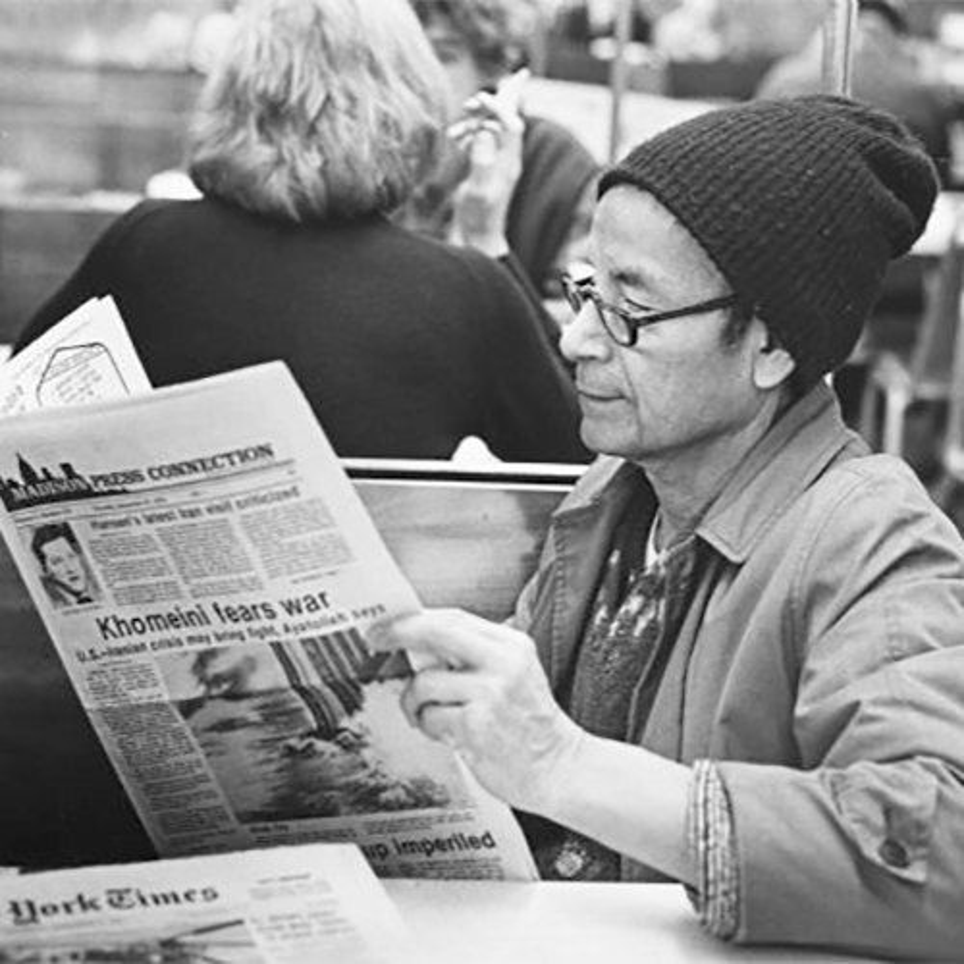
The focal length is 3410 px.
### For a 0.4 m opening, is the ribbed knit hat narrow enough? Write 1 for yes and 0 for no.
1

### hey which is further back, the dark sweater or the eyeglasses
The dark sweater is further away.

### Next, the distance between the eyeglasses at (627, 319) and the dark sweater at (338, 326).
They're about 0.95 m apart.

